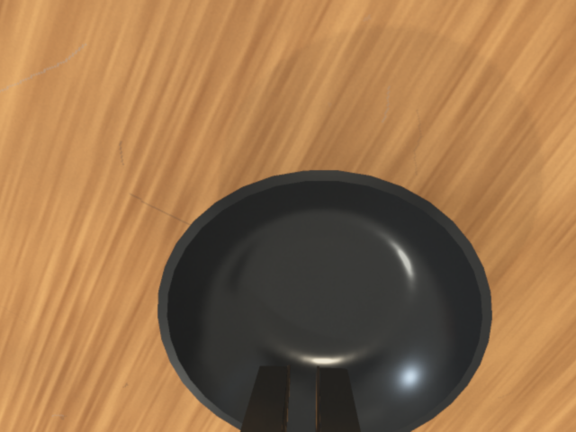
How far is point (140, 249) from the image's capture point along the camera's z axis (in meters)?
0.175

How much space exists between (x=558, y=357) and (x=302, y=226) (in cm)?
11.1

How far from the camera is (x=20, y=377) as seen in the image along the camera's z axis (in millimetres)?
203

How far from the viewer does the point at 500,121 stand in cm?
14.6

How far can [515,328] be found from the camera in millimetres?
175

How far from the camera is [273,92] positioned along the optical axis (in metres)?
0.149

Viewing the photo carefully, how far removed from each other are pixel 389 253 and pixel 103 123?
10.1 cm

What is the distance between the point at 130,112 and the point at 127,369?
102 millimetres

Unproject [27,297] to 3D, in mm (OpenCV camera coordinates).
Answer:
(-96, 30, 187)

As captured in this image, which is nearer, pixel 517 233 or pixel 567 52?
pixel 567 52

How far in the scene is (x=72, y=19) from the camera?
147 millimetres

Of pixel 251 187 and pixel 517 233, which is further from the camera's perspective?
pixel 517 233

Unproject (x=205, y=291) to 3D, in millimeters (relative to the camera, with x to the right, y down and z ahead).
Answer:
(-27, 25, 165)

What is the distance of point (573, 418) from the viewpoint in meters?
0.189

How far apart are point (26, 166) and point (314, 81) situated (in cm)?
9.9

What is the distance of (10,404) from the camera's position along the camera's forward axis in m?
0.209

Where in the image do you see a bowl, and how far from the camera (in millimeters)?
(326, 299), 172 millimeters
